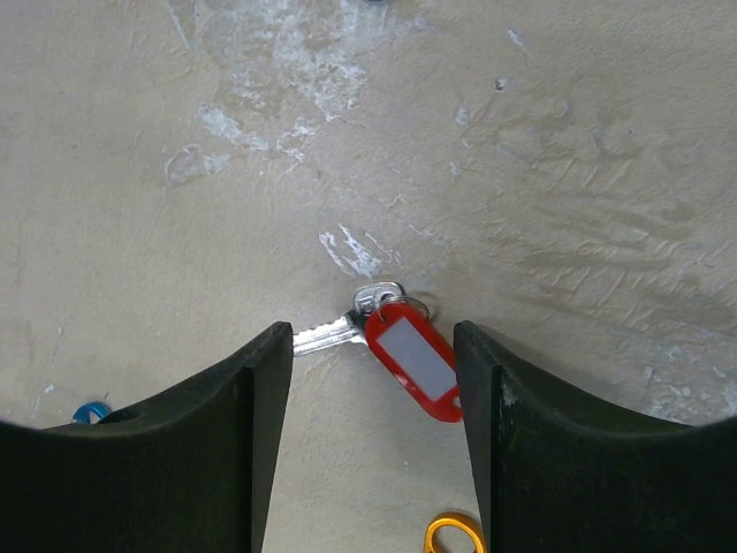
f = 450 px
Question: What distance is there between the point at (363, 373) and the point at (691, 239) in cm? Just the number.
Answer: 11.3

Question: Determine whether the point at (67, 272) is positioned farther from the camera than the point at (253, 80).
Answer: Yes

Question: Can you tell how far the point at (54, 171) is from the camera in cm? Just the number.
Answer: 20.4

